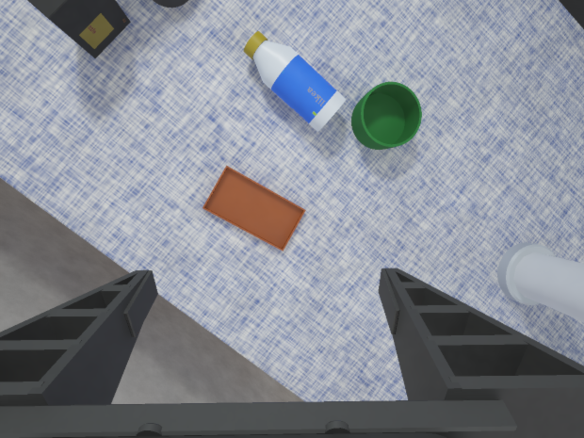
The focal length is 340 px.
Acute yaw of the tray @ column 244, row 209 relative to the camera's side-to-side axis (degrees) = 29
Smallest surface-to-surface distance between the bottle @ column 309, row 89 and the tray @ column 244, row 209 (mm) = 94
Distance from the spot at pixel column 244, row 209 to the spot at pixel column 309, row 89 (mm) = 169
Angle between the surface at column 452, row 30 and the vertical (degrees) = 90
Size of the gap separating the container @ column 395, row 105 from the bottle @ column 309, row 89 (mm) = 19
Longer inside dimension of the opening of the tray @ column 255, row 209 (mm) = 112
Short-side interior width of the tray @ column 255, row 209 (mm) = 58
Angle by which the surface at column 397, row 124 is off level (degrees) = 0
